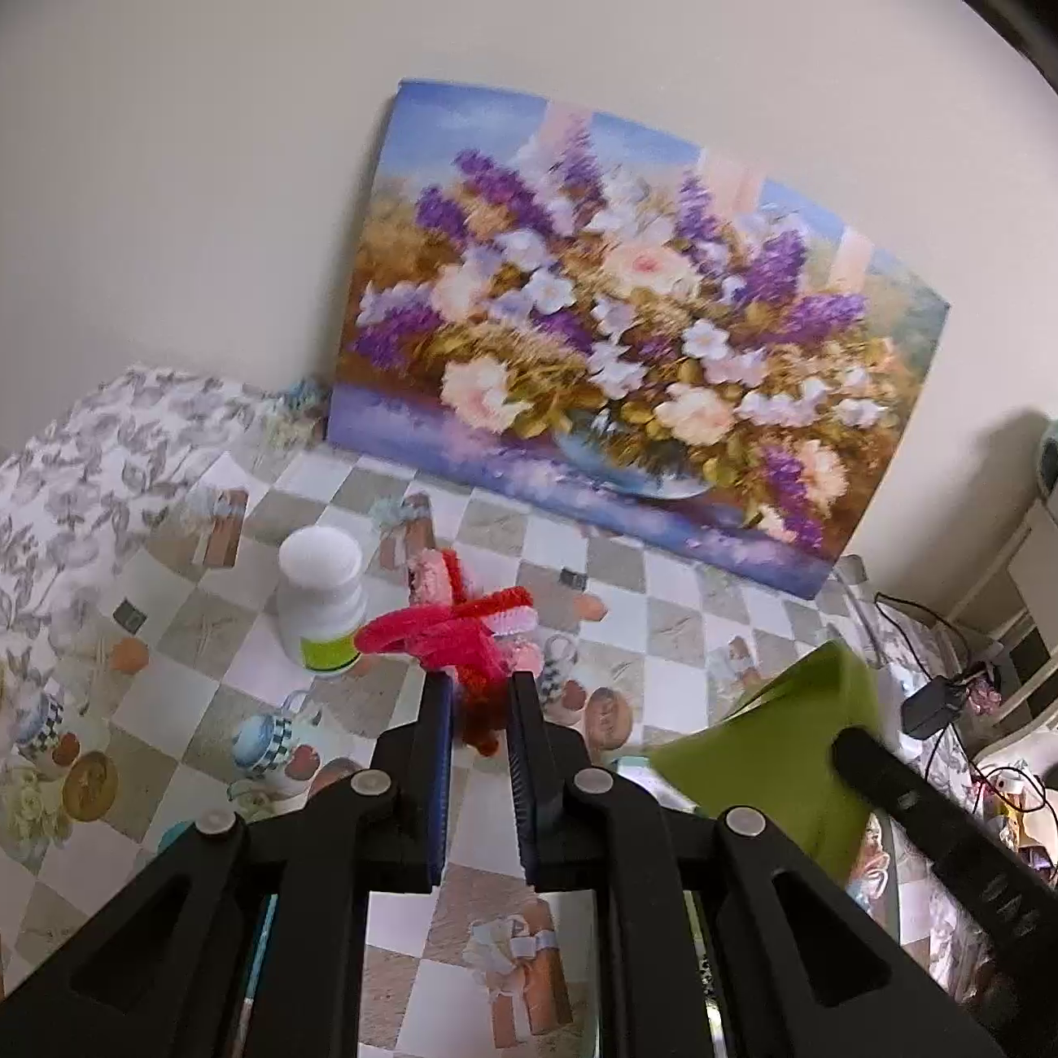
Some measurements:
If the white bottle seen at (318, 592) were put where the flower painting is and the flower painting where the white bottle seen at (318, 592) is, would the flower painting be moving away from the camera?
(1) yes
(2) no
(2) no
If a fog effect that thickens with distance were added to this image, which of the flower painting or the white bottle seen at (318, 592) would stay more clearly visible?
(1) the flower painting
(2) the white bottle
(2) the white bottle
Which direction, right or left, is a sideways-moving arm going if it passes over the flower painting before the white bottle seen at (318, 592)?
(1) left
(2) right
(1) left
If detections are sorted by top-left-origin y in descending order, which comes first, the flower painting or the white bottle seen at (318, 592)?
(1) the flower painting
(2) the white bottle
(2) the white bottle
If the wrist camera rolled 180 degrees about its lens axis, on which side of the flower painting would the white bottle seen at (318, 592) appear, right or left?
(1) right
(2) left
(1) right
